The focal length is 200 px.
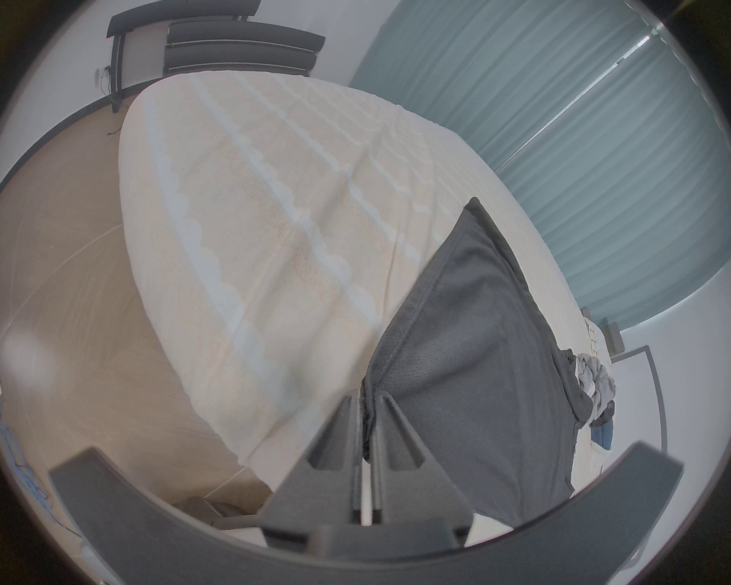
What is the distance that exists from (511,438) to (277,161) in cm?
34.5

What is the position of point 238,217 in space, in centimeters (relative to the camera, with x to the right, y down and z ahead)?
(-8.6, -5.1, 11.7)

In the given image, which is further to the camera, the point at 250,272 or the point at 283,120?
the point at 283,120

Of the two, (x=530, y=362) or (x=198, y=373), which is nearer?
(x=198, y=373)

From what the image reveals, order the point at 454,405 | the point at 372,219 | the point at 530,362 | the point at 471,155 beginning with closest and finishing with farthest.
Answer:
the point at 454,405 < the point at 372,219 < the point at 530,362 < the point at 471,155

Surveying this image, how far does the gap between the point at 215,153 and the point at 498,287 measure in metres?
0.338

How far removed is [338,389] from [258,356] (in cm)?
4.8

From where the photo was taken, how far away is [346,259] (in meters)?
0.145

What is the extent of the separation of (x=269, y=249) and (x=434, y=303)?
0.127m

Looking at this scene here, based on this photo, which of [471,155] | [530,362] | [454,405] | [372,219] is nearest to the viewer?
[454,405]

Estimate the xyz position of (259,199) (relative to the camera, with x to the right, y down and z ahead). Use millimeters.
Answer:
(-78, -69, 129)

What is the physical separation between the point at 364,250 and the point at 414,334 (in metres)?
0.076

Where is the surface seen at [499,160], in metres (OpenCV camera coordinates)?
(0.979, -0.948, 1.087)

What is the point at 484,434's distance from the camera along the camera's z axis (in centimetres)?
12.3

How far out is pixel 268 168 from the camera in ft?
0.472

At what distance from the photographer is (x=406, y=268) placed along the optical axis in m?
0.170

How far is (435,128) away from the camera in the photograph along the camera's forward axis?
648mm

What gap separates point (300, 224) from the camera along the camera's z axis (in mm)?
137

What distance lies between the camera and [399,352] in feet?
0.389

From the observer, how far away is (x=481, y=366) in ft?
0.494

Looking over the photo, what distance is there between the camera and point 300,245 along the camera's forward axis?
131mm

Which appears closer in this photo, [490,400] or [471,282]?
[490,400]

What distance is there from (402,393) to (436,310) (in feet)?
0.232
